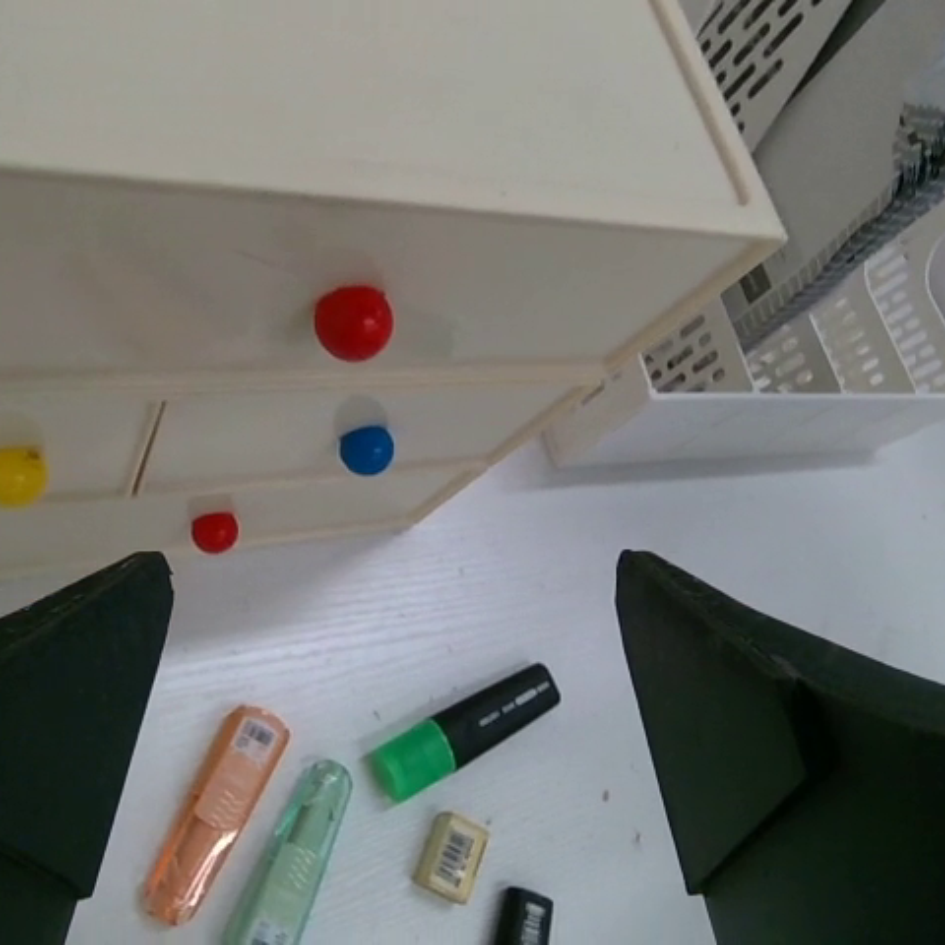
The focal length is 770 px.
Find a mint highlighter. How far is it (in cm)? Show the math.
Position in the image: (290, 853)
Edge pixels: (268, 846), (323, 873)
Span in the image = √((323 − 268)² + (873 − 846)²) = 61 px
Actual span ≈ 2.5 cm
Distance from the camera = focal length × actual span ÷ span in the image = 770 × 2.5 ÷ 61 = 31.6 cm
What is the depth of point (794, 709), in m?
0.080
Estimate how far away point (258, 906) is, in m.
0.296
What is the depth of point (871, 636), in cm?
52.8
